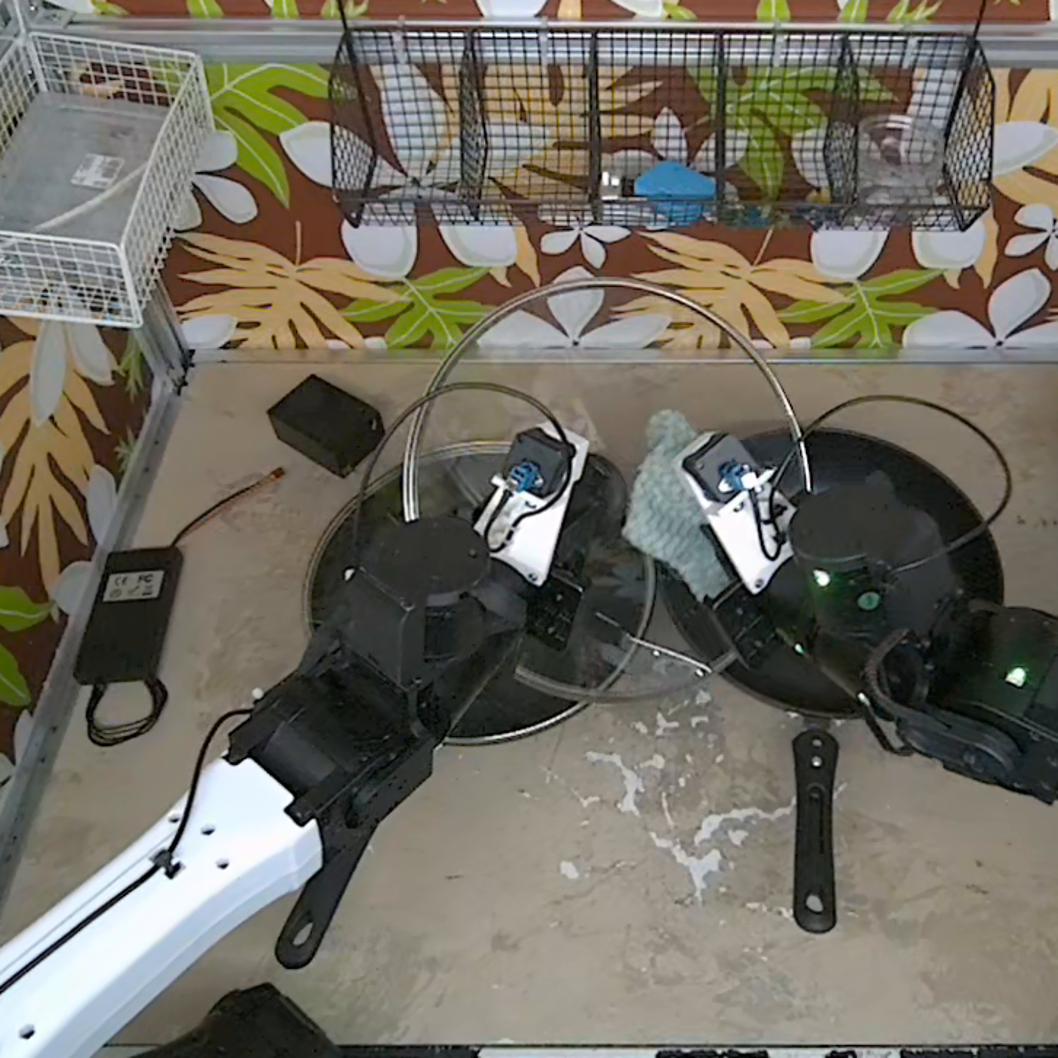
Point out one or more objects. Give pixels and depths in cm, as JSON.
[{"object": "white wire basket", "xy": [53, 175], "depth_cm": 87.1}, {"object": "black wire basket", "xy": [730, 112], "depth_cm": 99.6}, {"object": "small black box", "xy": [349, 429], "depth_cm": 111.6}, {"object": "black power adapter", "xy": [131, 618], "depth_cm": 100.1}, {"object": "blue object in basket", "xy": [679, 190], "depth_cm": 95.2}]
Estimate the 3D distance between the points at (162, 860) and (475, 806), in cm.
45.3
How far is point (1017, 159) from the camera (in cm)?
106.7
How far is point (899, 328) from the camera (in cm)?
125.3
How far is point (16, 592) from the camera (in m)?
0.97
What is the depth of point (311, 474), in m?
1.12
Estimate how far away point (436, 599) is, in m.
0.53
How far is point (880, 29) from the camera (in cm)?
94.0
